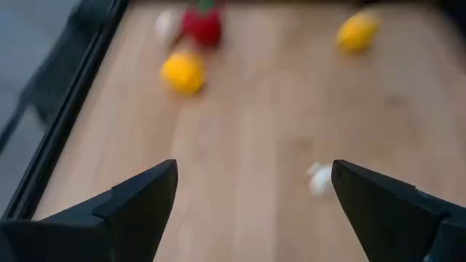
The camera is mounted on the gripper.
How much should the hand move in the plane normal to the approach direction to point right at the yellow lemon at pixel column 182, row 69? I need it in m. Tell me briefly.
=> Move the gripper 0.084 metres left and 0.027 metres up.
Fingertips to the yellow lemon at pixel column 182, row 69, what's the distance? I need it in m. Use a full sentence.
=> The straight-line distance between the gripper tips and the yellow lemon at pixel column 182, row 69 is 0.258 metres.
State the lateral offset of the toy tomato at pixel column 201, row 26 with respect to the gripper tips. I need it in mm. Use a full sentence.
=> The horizontal offset in the image from the tool tip to the toy tomato at pixel column 201, row 26 is 62 millimetres left.
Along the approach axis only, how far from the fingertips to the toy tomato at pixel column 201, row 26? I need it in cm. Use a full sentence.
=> The gripper's remaining advance to be level with the toy tomato at pixel column 201, row 26 is 29.4 centimetres.
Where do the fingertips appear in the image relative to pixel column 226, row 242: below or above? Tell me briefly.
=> The fingertips appear above pixel column 226, row 242 in the image.
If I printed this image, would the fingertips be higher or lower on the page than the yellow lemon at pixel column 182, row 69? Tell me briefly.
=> The fingertips are lower in the image.
